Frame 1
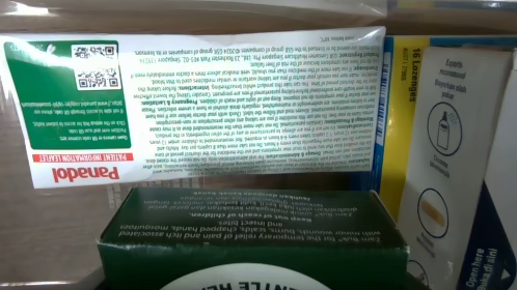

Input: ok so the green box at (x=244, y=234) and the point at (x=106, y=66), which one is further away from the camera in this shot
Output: the point at (x=106, y=66)
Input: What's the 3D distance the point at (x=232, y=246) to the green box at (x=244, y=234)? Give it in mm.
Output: about 4 mm
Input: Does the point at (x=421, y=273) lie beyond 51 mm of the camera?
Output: yes
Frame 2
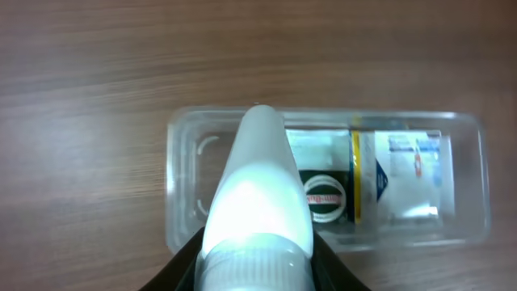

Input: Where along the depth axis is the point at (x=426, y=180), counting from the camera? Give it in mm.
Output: about 282 mm
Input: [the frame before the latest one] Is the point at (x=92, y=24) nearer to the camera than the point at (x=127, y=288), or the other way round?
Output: the point at (x=127, y=288)
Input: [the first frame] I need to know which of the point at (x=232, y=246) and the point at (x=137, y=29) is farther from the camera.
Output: the point at (x=137, y=29)
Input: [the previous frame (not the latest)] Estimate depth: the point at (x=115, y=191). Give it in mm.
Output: about 145 mm
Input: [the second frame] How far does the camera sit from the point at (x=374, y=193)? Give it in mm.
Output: about 282 mm
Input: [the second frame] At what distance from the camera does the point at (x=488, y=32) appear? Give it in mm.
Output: about 400 mm
